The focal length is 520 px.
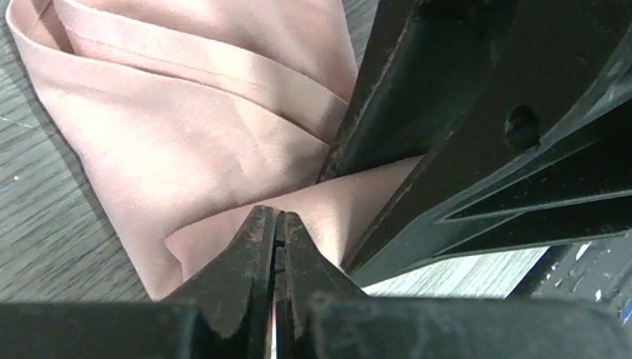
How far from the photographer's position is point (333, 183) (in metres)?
0.156

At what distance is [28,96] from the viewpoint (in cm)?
13.2

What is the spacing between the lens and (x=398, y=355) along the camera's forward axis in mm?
33

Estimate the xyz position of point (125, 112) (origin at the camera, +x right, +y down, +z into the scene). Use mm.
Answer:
(-52, -18, 138)

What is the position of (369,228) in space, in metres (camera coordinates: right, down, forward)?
(0.014, 0.013, 0.145)

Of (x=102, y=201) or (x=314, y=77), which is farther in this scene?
(x=314, y=77)

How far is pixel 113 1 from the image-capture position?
0.137 meters

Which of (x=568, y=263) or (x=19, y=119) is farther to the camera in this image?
(x=568, y=263)

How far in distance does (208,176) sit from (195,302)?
7.0cm

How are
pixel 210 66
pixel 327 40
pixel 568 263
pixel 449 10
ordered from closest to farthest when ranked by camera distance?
pixel 449 10 → pixel 210 66 → pixel 327 40 → pixel 568 263

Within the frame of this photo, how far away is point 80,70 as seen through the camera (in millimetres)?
130

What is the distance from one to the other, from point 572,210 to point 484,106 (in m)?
0.059

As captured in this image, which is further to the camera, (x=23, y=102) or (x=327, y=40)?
(x=327, y=40)

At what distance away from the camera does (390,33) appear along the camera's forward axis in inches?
5.05

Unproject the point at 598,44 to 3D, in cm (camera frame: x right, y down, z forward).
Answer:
(4.0, -1.9, 7.5)

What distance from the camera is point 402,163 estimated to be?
0.161 m

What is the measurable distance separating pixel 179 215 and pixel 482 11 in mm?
95

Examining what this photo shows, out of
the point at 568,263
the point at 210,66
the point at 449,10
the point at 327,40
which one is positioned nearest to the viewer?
the point at 449,10

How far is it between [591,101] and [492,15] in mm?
52

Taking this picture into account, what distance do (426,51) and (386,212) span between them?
42 millimetres

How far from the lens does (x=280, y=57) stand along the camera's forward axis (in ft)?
0.515

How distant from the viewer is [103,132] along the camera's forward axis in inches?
5.35
